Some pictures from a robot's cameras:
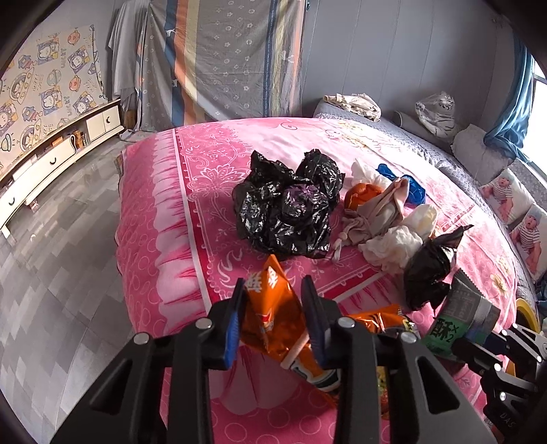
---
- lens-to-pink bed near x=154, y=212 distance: 21.2 centimeters
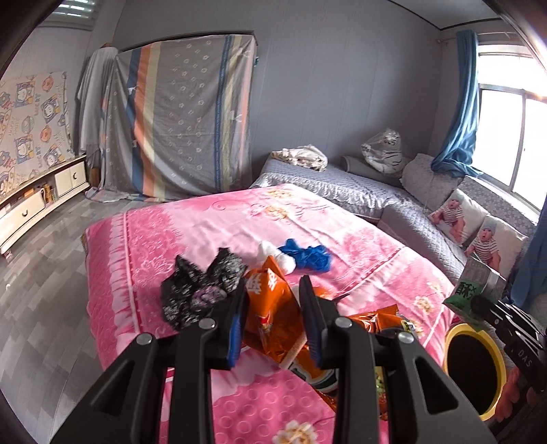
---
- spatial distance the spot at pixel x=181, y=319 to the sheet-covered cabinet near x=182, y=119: 186.1 centimeters
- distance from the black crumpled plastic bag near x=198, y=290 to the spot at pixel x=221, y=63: 185.5 centimeters
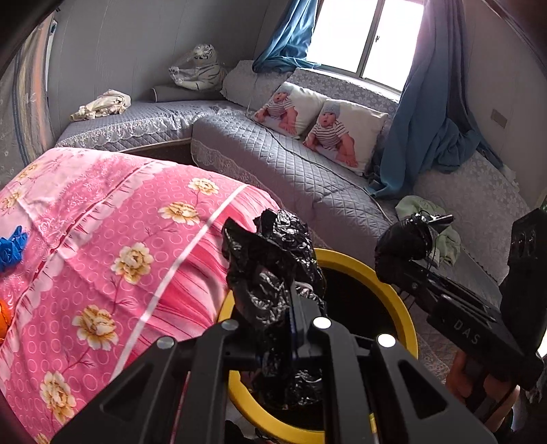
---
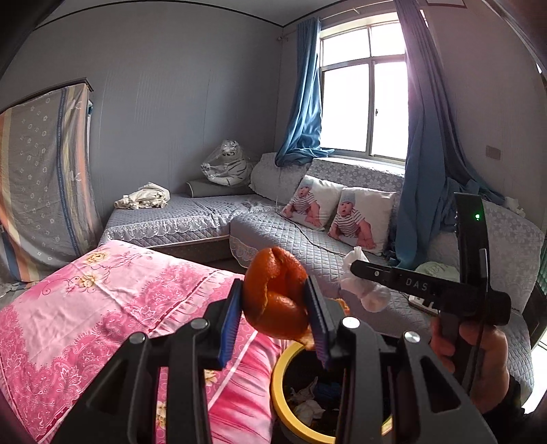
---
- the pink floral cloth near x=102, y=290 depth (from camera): 39.5 centimeters
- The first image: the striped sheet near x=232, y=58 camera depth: 126.8 centimeters
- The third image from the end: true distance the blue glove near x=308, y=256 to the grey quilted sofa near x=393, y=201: 137.3 centimeters
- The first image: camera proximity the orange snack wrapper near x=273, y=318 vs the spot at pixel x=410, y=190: the orange snack wrapper near x=273, y=318
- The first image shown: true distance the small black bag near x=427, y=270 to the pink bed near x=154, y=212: 27.8 centimeters
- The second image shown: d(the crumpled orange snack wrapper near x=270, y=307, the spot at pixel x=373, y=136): 228.8 centimeters
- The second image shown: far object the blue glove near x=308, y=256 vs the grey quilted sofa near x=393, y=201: the grey quilted sofa
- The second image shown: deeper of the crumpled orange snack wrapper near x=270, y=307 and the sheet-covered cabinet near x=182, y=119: the sheet-covered cabinet
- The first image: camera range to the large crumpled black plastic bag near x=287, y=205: 17.6 centimeters
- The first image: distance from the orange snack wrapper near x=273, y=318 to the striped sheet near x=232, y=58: 191.1 centimeters
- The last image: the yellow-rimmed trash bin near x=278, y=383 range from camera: 29.1 centimeters
